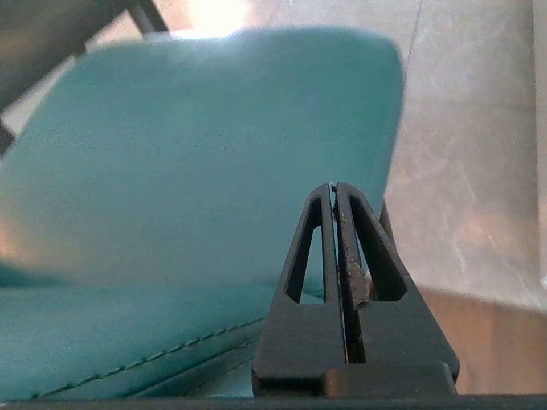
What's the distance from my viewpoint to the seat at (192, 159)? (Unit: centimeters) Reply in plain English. 29.5 centimetres from the camera.
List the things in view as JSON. ["teal padded chair", "black gripper", "grey tiled floor", "brown floor area", "dark chair frame parts"]
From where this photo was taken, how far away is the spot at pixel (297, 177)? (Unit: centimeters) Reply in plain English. Somewhere near 26.4 centimetres.
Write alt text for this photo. A black two-fingered gripper with its jaws together in front of a teal upholstered chair.
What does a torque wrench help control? It helps control how tightly a bolt or nut is fastened.
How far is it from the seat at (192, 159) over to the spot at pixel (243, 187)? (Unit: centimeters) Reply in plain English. 5.2 centimetres
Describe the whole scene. A teal padded chair with visible stitching fills much of the view, seen from above. A black gripper with two tapered fingers points toward it from the bottom of the photo. Behind and beside the chair is a grey, shiny floor, with a brown area at the lower right.
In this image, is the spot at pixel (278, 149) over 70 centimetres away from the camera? No
